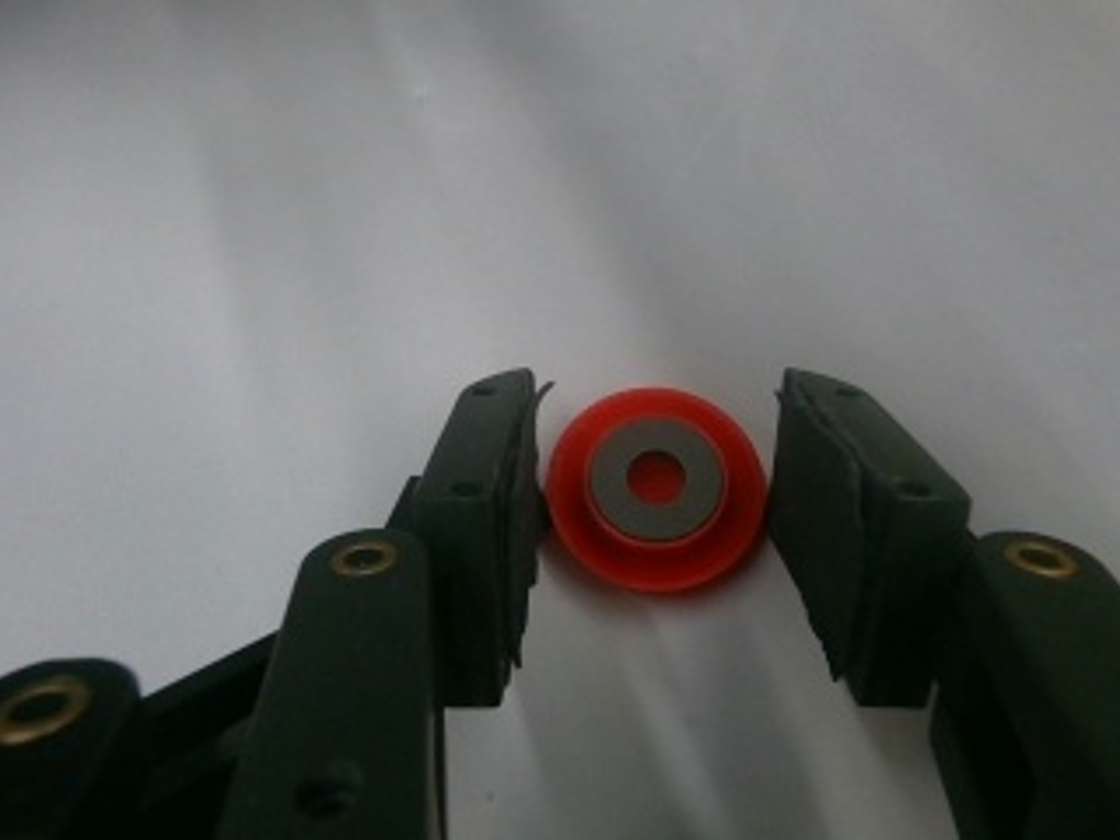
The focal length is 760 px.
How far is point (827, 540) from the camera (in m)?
0.080
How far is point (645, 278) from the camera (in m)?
0.126
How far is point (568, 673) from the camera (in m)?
0.098
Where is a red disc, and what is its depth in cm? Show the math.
Position in the image: (642, 565)
Edge pixels: (547, 490), (764, 490)
Size in the image = 764 - 547 = 217 px
Real size: about 2.6 cm
Depth = focal length * real size / size in the image = 760 * 2.6 / 217 = 9.1 cm
